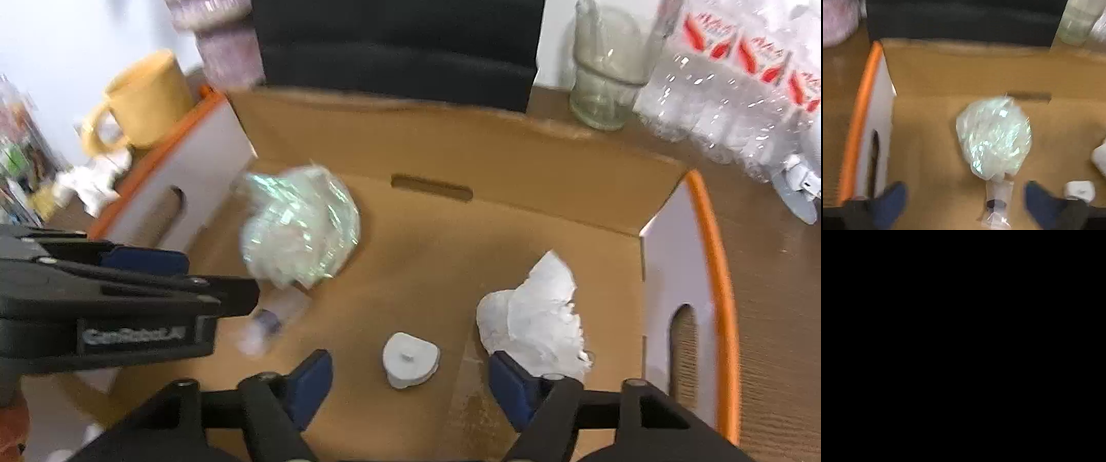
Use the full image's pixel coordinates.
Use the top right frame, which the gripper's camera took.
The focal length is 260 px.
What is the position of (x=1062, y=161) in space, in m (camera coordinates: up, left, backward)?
(-0.048, -0.102, -0.251)

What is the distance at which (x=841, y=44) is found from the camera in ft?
1.111

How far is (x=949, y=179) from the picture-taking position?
22.8 cm

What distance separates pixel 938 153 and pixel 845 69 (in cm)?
17.3

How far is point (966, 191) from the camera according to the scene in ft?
0.729

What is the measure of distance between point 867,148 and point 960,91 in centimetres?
13.6

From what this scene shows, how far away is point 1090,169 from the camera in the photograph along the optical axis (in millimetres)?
247

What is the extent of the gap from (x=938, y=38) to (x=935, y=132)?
14.3 centimetres

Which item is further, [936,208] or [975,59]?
[975,59]

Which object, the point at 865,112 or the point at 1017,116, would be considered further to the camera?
the point at 1017,116

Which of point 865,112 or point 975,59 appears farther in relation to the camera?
point 975,59

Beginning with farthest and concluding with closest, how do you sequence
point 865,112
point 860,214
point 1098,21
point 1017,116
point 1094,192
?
point 1098,21 → point 1094,192 → point 1017,116 → point 865,112 → point 860,214

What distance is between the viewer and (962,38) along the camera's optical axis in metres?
0.338

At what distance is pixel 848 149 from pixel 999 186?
4.98 inches

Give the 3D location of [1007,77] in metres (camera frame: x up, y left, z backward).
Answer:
(0.040, -0.046, -0.273)

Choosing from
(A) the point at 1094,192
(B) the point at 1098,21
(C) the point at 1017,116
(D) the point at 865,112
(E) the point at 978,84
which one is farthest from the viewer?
(B) the point at 1098,21

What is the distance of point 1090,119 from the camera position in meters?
0.292

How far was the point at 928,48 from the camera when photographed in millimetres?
238

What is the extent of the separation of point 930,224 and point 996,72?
6.40 inches

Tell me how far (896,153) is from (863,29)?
0.231 meters

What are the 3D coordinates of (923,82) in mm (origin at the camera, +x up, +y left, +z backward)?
(34, 43, -271)

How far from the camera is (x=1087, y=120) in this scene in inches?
11.43

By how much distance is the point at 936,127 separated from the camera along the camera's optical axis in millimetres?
262
